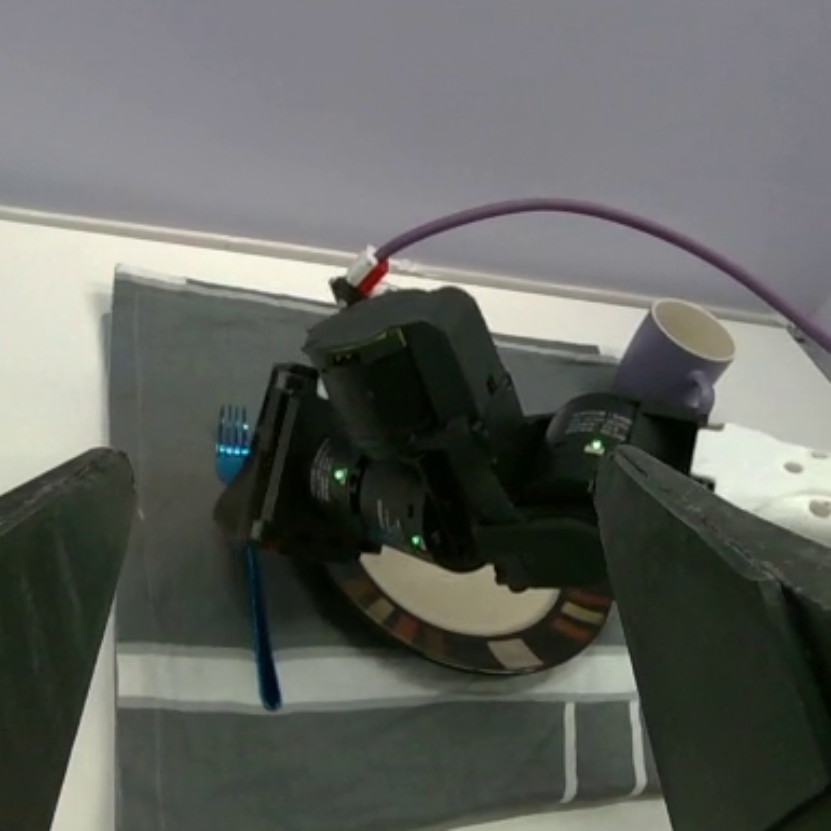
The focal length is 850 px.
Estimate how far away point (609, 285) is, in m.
0.939
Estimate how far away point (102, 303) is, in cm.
64.9
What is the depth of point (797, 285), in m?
1.011
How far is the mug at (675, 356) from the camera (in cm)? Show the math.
Actual size ≈ 7.7 cm
Edges: (633, 338), (720, 377)
Size in pixels = √((720 - 633)² + (377 - 338)²) = 95 px
Distance = focal length · actual size / size in pixels = 850 · 7.7 / 95 = 68.9 cm
